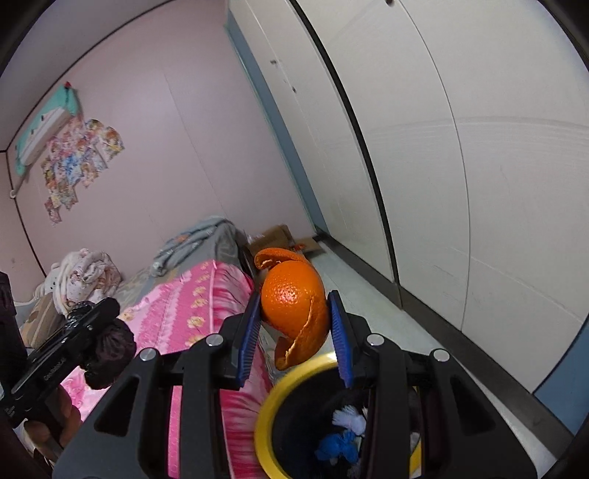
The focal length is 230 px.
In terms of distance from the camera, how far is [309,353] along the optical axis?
10.3cm

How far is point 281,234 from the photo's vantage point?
5.341ft

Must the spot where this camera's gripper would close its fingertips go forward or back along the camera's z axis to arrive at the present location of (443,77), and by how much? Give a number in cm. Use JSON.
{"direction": "forward", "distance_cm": 13.5}

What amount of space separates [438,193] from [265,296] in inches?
20.07

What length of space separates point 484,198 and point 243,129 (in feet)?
5.49

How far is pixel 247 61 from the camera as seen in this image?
1.25 meters

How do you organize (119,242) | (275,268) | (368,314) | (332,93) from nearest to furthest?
1. (275,268)
2. (332,93)
3. (368,314)
4. (119,242)

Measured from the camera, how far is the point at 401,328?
90.7cm

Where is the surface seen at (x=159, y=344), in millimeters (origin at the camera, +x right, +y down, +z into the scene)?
(-377, 290, 491)

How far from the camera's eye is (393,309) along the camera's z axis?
1.03 m

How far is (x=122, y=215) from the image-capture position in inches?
59.56

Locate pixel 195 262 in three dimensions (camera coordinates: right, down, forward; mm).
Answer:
(-549, 125, 1150)

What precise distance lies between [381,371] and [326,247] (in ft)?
6.01

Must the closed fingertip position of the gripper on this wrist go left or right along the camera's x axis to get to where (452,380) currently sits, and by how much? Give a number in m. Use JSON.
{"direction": "right", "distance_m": 0.054}

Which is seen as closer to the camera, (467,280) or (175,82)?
(467,280)

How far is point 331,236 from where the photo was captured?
5.204 feet

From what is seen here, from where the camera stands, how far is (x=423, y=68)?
0.960ft

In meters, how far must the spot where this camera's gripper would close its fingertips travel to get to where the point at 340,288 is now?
1.29

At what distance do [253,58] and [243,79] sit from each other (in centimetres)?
39.3

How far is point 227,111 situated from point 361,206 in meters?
1.33

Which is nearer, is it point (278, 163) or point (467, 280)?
point (467, 280)

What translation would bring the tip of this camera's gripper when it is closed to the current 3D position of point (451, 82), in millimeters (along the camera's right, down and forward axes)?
(277, -317, 128)

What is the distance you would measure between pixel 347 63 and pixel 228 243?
1200mm

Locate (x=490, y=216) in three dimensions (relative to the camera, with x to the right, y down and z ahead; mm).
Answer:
(385, -45, 324)

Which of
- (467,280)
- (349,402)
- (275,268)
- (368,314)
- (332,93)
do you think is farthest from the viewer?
(368,314)

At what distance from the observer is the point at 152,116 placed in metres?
1.34

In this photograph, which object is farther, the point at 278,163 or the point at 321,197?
the point at 278,163
